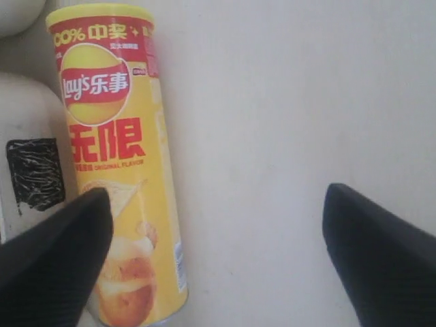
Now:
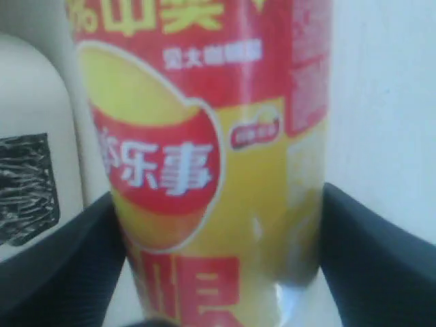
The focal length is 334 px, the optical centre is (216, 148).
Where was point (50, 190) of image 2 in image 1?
[58, 176]
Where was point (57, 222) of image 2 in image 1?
[63, 200]
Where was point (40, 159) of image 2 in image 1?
[52, 155]
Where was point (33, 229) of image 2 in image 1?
[49, 201]
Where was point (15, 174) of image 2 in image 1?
[38, 162]
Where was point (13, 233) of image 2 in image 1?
[37, 201]
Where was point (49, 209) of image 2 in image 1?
[58, 189]
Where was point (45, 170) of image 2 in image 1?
[55, 163]
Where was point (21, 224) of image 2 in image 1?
[42, 196]
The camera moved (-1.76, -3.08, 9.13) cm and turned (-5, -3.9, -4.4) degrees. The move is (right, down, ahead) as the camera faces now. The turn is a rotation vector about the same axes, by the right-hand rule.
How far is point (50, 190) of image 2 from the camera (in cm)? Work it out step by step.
Match in image 1: (58, 176)
Lens distortion: small
Corrected for the turn = (58, 176) rotated by (5, 3.9, 4.4) degrees = (85, 135)
Parallax in y = 135 - 190 = -55 px
Pixels from centre = 135 - 148 = -13 px
Depth = (focal length * move down - pixels from centre * move ahead) / parallax = (334 * (-3.08) - (-13) * 9.13) / (-55) = (-1028.72 - (-118.69)) / (-55) = -910.03 / (-55) = 16.5 cm
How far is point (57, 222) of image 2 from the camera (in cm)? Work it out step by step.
Match in image 1: (63, 200)
Lens distortion: small
Corrected for the turn = (63, 200) rotated by (5, 3.9, 4.4) degrees = (89, 159)
Parallax in y = 159 - 222 = -63 px
Pixels from centre = 159 - 148 = 11 px
Depth = (focal length * move down - pixels from centre * move ahead) / parallax = (334 * (-3.08) - 11 * 9.13) / (-63) = (-1028.72 - 100.43) / (-63) = -1129.15 / (-63) = 17.9 cm
